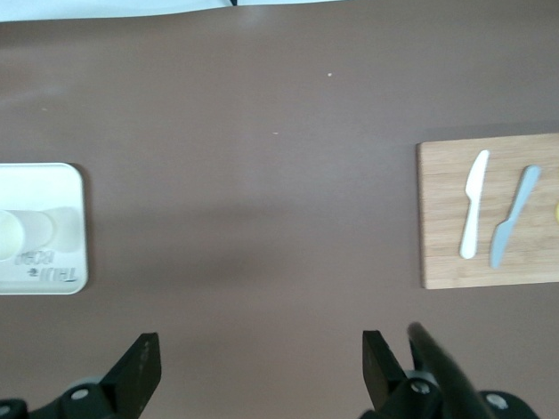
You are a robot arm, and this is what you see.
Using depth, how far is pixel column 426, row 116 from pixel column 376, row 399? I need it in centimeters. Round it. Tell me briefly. 52 centimeters
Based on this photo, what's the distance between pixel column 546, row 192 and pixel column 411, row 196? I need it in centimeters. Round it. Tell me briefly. Roughly 21 centimeters.
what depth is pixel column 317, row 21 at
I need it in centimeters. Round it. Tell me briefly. 54 centimeters or so.
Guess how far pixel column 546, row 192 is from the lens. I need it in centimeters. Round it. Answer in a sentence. The camera is 54 centimeters from pixel column 546, row 192.
